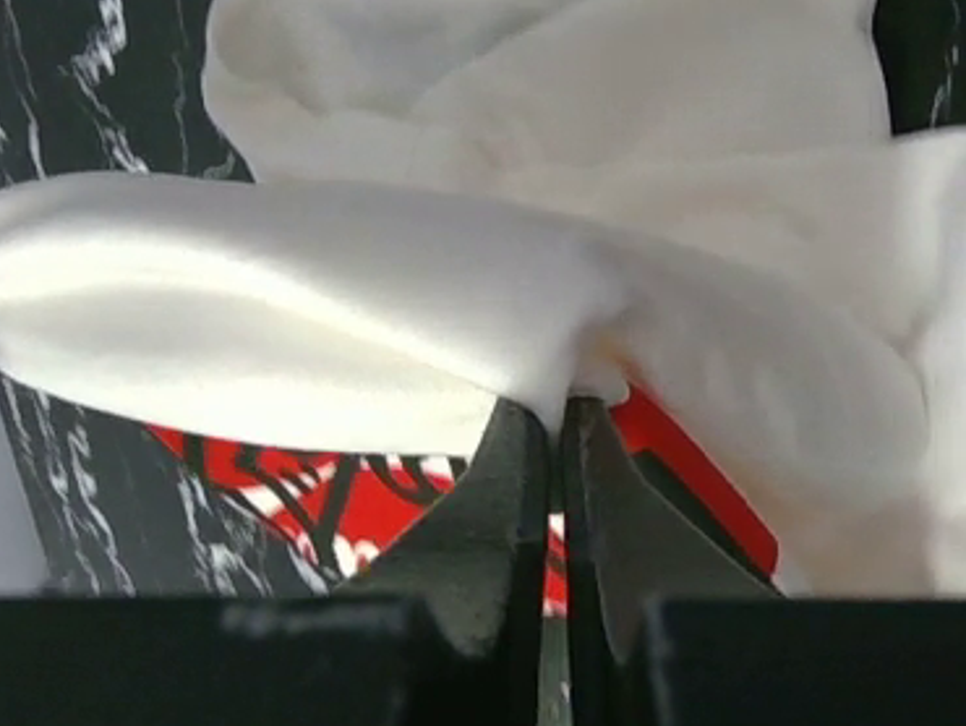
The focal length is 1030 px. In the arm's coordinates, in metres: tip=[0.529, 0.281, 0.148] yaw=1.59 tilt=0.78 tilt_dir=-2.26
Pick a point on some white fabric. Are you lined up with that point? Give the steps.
White fabric: pixel (562, 126)
Going straight down, the gripper lands at: (890, 184)
Error right in the image ≈ -0.096 m
Error up in the image ≈ 0.001 m
Image right, in the arm's axes = (cos(yaw), sin(yaw)) = (cos(1.59), sin(1.59)) = (-0.019, 1.000)
Image up, in the arm's axes = (-sin(yaw), cos(yaw)) = (-1.000, -0.019)
Move = error right × image right + error up × image up = -0.096 × (-0.019, 1.000) + 0.001 × (-1.000, -0.019) = (0.001, -0.096) m
Target = tip + move = (0.529, 0.281) + (0.001, -0.096) = (0.530, 0.185) m
Length of the move = √(0.001² + (-0.096)²) = 0.096 m
Lined up (within 0.02 m)? 0.096 ≥ 0.02, so no
